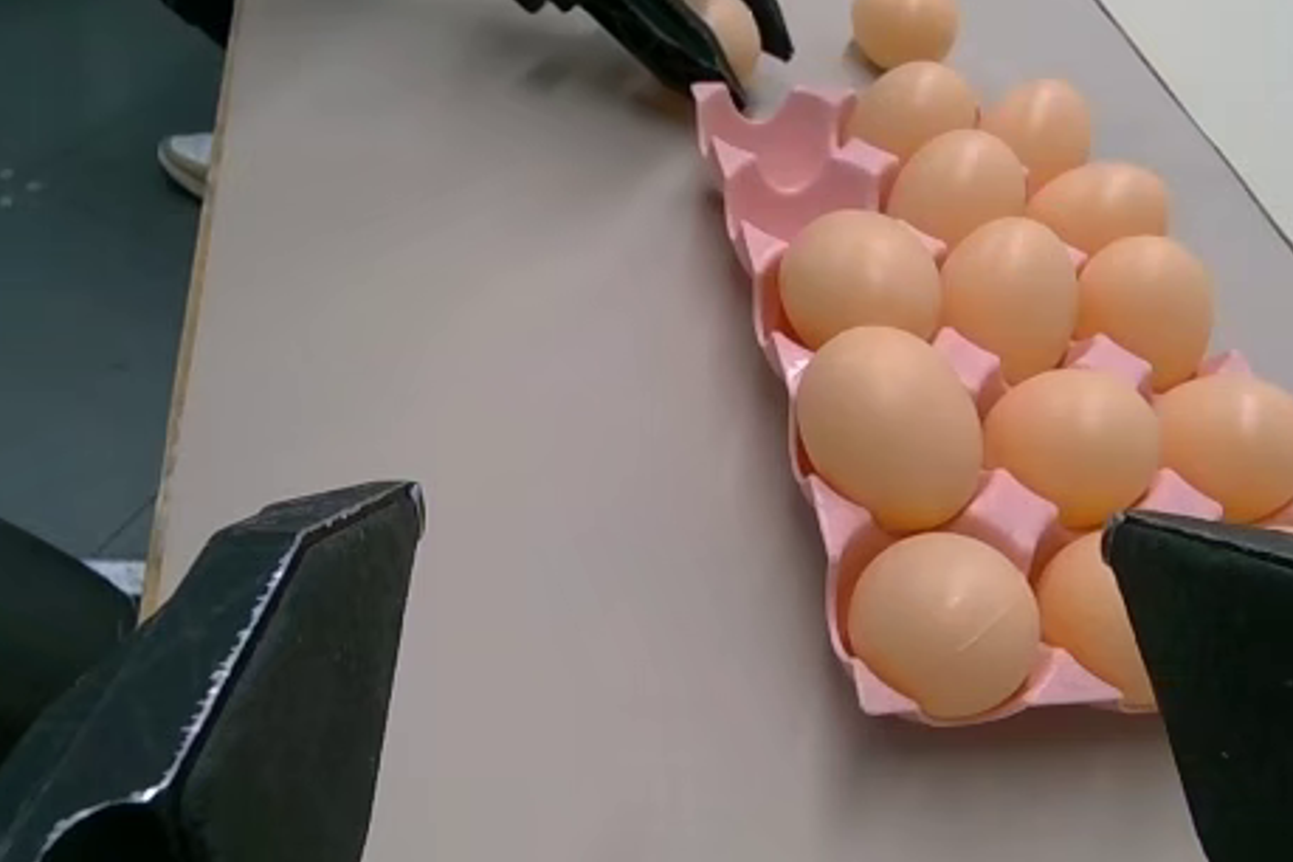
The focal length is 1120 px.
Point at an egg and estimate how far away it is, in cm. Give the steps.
Pixel: (885, 412)
Endpoints: (810, 361), (975, 489)
Size in the image = sqrt((975 - 810)^2 + (489 - 361)^2) = 209 px
True size ≈ 4.7 cm
Distance from the camera = focal length * true size / size in the image = 1120 * 4.7 / 209 = 25.2 cm
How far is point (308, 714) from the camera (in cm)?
7.2
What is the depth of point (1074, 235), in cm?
33.3
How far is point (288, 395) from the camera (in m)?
0.284
